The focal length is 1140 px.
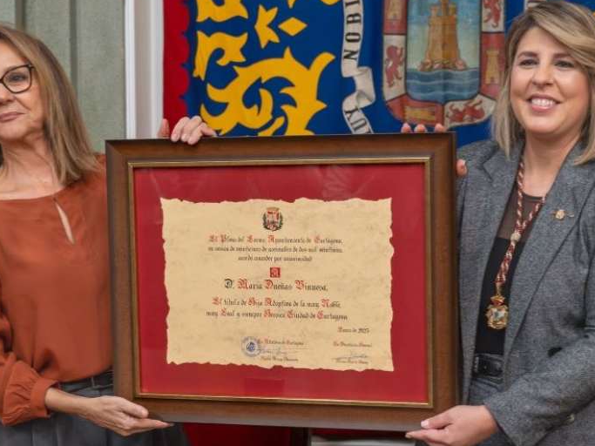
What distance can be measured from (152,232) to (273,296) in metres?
0.30

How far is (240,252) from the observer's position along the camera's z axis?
2366 millimetres

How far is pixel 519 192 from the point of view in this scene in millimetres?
2444

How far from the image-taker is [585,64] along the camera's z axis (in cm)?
238

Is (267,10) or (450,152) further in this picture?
(267,10)

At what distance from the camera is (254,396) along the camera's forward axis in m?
2.34

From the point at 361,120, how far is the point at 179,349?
1.62 metres

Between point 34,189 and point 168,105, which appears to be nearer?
point 34,189

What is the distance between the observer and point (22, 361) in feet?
8.14

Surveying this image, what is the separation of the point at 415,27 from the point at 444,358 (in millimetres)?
1774

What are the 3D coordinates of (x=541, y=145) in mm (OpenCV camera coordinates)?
(518, -163, 2461)

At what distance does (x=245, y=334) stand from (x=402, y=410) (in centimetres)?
36

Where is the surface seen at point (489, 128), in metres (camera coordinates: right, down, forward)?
(0.61, -0.30, 3.67)

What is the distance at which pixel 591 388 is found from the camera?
7.29 ft

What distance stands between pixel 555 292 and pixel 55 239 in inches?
42.4

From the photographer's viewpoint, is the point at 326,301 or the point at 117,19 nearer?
the point at 326,301

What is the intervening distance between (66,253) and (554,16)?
1.16 meters

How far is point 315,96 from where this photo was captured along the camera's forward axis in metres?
3.85

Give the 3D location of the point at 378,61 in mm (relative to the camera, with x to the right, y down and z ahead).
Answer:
(266, -531, 3799)

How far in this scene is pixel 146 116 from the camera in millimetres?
3920

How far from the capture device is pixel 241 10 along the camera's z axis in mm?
3897
